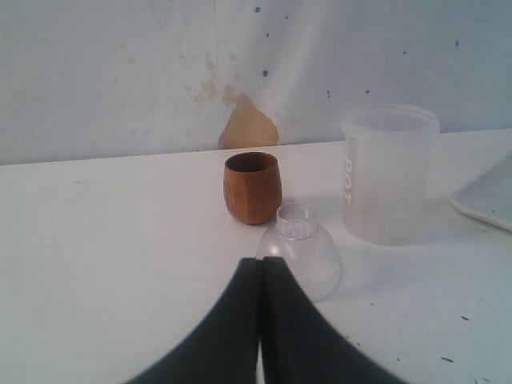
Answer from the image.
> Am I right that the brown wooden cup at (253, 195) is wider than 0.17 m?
no
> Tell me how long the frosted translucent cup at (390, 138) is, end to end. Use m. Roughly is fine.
Estimated 0.16 m.
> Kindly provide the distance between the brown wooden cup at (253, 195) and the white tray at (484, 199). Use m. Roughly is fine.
Around 0.30 m.
